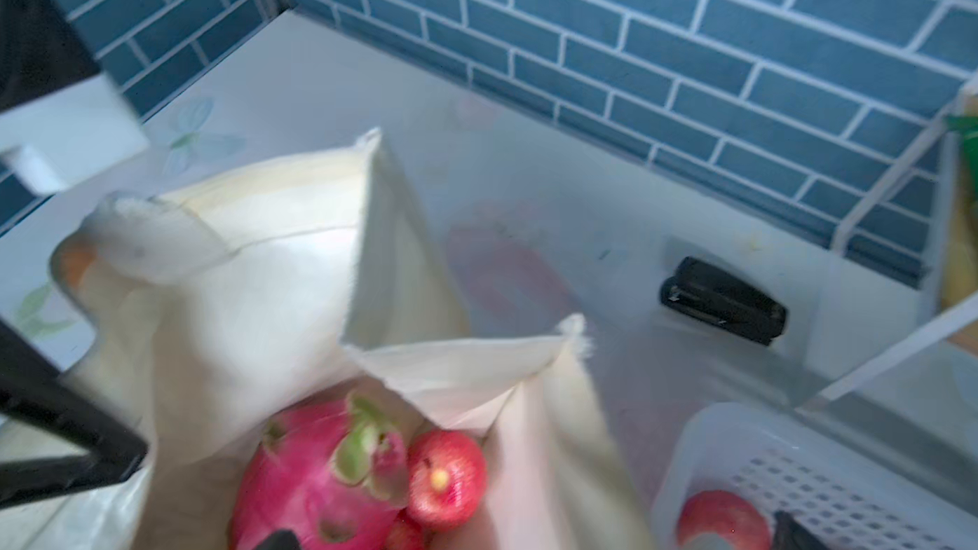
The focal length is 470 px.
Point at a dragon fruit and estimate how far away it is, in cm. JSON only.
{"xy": [326, 476], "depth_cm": 22.8}
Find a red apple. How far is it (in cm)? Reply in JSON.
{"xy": [447, 467], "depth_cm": 28.6}
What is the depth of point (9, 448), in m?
0.127
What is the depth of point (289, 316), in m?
0.201
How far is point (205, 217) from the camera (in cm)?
16.6
